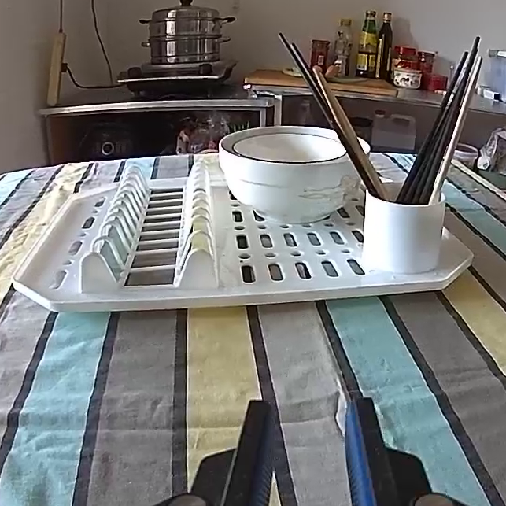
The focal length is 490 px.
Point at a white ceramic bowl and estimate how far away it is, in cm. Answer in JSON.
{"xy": [294, 175], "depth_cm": 42.6}
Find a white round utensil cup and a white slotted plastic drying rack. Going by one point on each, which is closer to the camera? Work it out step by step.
White round utensil cup: pixel (399, 235), depth ≈ 38.1 cm
White slotted plastic drying rack: pixel (137, 242), depth ≈ 43.5 cm
Compare the depths: 38.1 < 43.5
Closer to the camera: white round utensil cup
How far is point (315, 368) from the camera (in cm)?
30.3
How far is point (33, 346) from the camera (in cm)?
30.2
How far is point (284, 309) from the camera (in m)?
0.360
